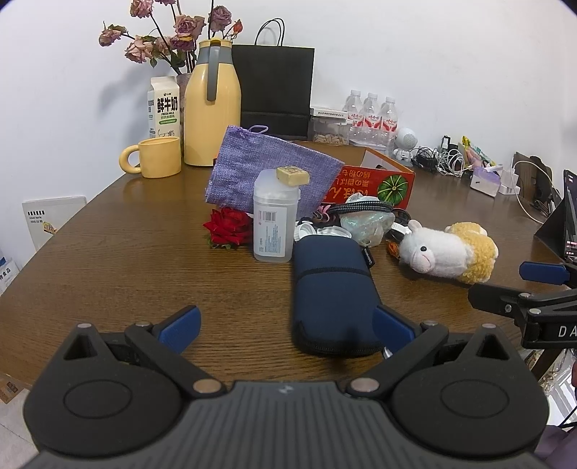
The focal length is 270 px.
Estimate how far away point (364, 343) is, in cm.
16.7
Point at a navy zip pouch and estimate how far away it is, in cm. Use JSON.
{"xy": [335, 297], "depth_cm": 19.8}
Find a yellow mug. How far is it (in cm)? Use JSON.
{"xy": [159, 157], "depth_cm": 49.4}
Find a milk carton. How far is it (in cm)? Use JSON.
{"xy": [163, 93], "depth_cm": 55.9}
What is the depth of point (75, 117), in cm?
66.7
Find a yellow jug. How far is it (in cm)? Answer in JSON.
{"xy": [213, 90], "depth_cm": 49.0}
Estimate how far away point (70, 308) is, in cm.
18.5
